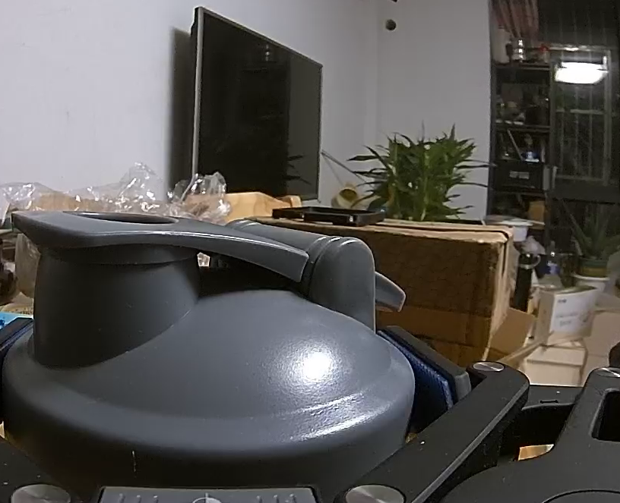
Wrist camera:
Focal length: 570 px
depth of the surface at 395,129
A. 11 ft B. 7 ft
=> A
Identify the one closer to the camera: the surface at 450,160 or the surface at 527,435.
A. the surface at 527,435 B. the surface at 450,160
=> A
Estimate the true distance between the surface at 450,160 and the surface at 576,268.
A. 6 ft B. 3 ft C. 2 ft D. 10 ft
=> A
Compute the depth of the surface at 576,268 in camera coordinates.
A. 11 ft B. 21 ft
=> A
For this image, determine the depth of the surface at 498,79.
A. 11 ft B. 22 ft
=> A
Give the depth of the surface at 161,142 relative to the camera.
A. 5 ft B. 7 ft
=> A
